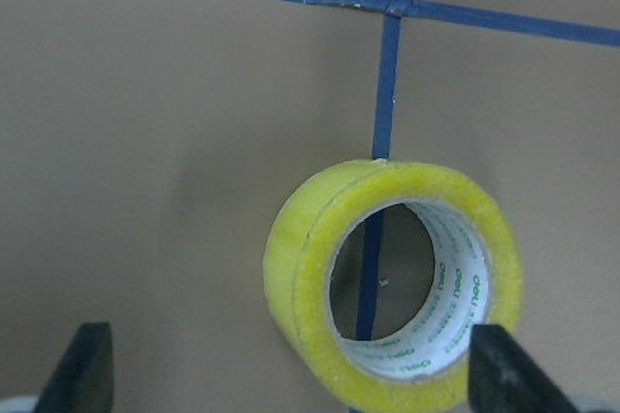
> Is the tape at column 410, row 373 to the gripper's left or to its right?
Right, no doubt.
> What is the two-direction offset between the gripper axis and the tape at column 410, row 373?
Go 0.064 meters right and 0.066 meters down.
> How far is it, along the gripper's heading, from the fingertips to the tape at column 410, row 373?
Around 0.100 meters forward.
